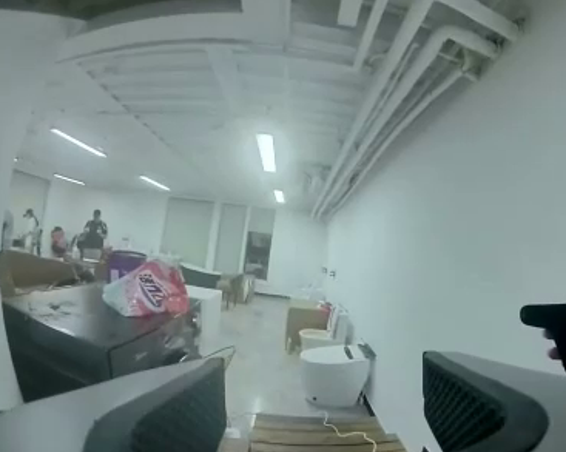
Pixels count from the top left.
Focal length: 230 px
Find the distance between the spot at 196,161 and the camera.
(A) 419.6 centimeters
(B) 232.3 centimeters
A
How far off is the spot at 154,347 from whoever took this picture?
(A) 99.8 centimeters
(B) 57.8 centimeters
B
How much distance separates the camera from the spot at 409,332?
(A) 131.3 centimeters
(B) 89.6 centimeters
A
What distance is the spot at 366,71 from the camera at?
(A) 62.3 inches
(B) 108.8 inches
A
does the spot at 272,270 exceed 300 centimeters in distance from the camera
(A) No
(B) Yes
B
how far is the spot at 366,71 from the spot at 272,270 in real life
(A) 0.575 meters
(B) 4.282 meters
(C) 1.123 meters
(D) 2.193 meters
B
